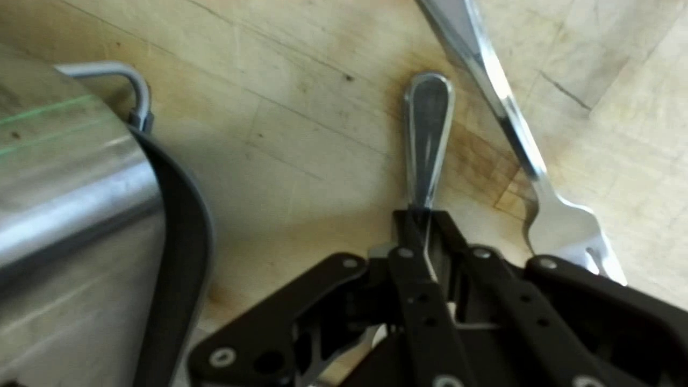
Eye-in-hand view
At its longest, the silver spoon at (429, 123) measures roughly 0.054 metres.
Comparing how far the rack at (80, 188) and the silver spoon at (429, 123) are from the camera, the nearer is the rack.
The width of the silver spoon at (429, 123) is 0.016 metres.
